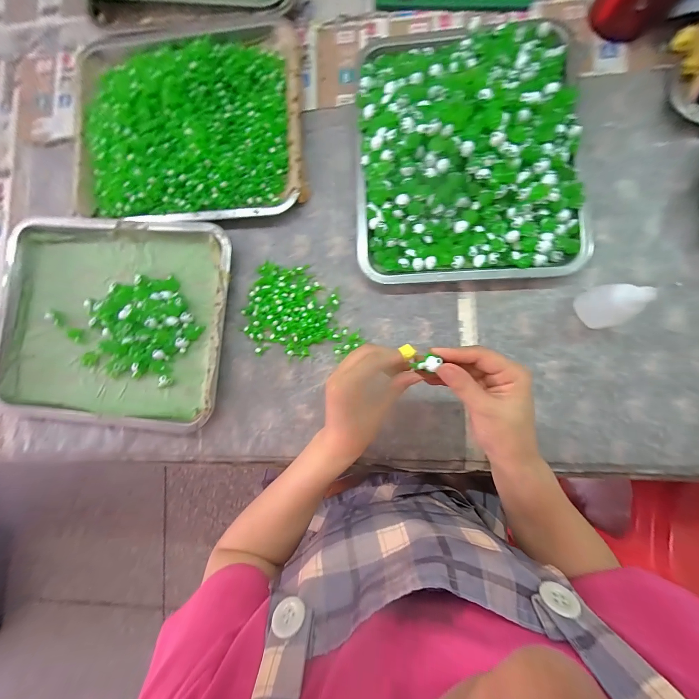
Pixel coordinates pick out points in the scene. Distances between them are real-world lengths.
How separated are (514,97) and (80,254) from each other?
56.2cm

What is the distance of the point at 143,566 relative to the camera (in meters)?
1.137

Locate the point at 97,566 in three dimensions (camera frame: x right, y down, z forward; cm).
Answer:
(-97.6, 84.3, 116.8)

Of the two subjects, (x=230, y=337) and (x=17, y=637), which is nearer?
(x=230, y=337)

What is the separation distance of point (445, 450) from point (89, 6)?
74.5cm

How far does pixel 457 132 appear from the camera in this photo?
1.051ft

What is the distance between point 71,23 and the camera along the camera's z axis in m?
0.418

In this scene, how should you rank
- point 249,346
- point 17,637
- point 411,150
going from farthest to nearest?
point 17,637 > point 249,346 > point 411,150

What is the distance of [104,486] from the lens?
121.8cm

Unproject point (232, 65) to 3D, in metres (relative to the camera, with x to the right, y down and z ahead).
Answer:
(-0.147, -0.357, 0.380)

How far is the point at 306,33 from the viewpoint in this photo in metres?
0.401

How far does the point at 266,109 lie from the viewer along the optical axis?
0.381m

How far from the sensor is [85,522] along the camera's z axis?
3.960 ft

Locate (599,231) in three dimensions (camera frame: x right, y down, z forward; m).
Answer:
(0.294, -0.138, 0.353)

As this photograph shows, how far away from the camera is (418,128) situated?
0.318 meters

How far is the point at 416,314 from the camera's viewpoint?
0.373m

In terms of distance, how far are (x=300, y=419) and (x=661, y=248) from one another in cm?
46.2

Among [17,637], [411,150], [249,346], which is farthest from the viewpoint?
[17,637]

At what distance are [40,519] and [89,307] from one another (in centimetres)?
143.9

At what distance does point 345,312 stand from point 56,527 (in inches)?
63.90

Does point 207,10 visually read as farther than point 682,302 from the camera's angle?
Yes

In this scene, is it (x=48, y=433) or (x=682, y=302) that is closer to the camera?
(x=682, y=302)

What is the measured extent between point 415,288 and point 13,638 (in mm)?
2031
